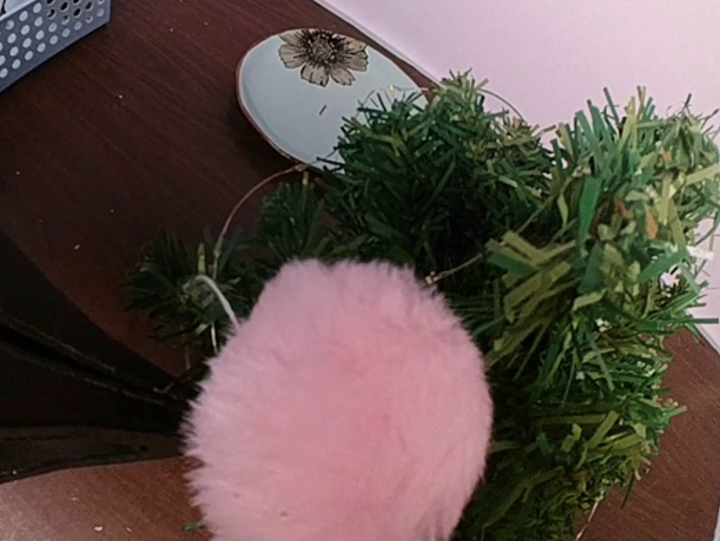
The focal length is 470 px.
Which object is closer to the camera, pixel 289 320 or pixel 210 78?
pixel 289 320

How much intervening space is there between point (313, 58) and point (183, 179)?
0.660ft

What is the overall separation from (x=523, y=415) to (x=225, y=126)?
37.2 centimetres

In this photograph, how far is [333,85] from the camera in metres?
0.449

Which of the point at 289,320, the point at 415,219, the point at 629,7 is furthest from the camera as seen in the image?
the point at 629,7

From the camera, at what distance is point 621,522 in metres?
0.370

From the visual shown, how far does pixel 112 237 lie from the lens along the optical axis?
31.0 centimetres

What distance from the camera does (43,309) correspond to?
0.223 ft

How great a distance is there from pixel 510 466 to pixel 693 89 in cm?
50.6

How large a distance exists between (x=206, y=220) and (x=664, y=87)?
480mm

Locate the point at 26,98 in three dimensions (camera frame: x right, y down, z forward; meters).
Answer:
(-0.294, -0.149, 0.321)

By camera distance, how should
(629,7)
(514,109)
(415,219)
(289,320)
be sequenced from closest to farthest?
(289,320)
(415,219)
(629,7)
(514,109)

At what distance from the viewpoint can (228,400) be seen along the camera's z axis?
5.9cm

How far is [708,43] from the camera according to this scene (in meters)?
0.349

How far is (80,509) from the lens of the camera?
22.9 cm

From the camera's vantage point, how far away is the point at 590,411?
0.081 meters

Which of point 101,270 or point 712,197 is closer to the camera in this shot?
point 712,197

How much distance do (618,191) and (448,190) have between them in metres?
0.078

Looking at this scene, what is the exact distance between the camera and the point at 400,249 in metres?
0.154

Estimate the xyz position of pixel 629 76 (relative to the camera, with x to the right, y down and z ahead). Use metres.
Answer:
(0.297, -0.206, 0.424)

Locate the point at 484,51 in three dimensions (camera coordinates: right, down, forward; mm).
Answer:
(148, -253, 496)

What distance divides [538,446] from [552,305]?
0.087 ft

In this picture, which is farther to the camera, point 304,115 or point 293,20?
point 293,20
